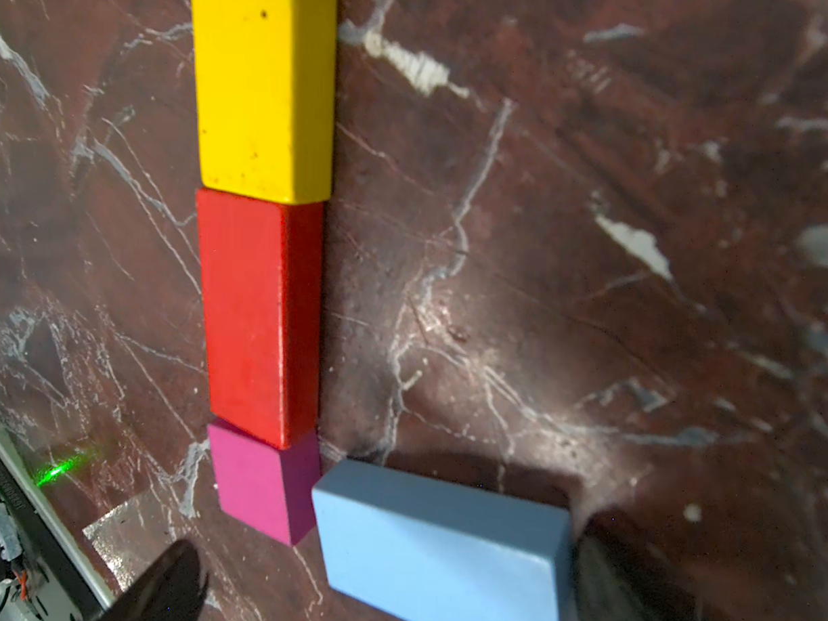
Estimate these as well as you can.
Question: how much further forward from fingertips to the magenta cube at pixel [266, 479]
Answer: 29mm in the pointing direction.

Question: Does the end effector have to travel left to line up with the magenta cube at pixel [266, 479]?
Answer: Yes

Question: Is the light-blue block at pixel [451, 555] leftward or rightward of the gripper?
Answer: The answer is right.

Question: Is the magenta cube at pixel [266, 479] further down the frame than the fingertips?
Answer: No.

